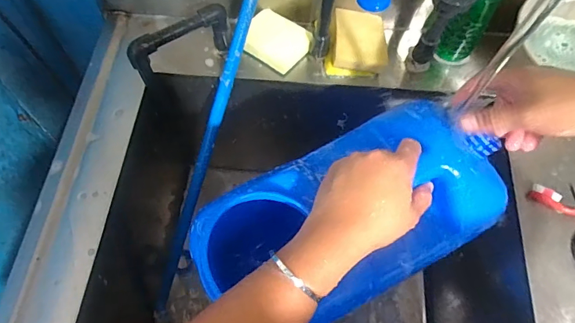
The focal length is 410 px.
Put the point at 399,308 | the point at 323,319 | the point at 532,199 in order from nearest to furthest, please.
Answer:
1. the point at 323,319
2. the point at 532,199
3. the point at 399,308

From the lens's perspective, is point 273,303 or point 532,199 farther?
point 532,199

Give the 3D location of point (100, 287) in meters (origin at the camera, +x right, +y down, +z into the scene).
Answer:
(-0.247, 0.167, 0.529)

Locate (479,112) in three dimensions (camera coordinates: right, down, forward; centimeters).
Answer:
(17.0, -4.5, 38.7)

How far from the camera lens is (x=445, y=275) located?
0.804 meters

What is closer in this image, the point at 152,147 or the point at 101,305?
the point at 101,305

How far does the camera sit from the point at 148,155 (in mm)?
671

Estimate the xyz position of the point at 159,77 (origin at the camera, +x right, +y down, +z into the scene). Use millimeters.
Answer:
(-197, -130, 616)

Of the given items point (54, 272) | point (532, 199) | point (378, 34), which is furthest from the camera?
point (378, 34)

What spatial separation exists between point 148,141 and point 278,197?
1.111 feet

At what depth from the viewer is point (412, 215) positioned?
1.208ft

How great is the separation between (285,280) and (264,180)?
0.450 feet

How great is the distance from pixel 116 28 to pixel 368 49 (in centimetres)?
41.2

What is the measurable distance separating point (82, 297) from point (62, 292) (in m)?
0.027

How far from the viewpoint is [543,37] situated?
605 mm

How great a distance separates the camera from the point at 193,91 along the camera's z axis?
66.4 cm

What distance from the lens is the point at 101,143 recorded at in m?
0.585

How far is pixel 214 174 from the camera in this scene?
94.6cm

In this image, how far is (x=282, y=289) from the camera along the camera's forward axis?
1.030 feet

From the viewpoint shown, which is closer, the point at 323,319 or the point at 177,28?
the point at 323,319

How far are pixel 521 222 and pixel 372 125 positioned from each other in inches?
9.22

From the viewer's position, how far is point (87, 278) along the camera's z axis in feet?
1.632

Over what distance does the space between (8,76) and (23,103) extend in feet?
0.210
